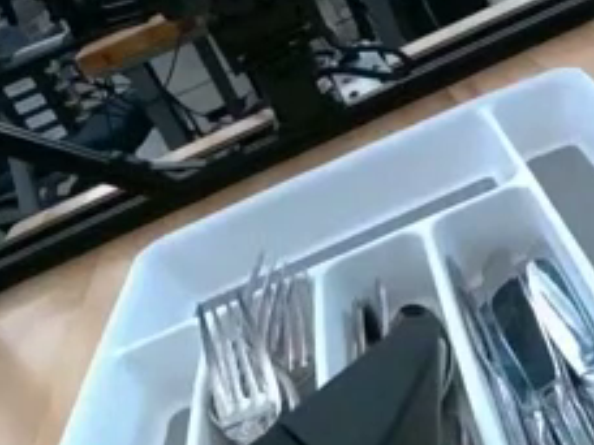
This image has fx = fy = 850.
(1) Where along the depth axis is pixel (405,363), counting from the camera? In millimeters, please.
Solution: 90 millimeters.
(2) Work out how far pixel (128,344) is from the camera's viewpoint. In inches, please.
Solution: 18.8 inches.
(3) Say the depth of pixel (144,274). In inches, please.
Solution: 22.2 inches.
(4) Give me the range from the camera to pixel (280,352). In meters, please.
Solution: 0.384 meters.
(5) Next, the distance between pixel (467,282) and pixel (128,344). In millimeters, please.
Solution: 186 millimeters.
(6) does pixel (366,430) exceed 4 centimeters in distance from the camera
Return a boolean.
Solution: True
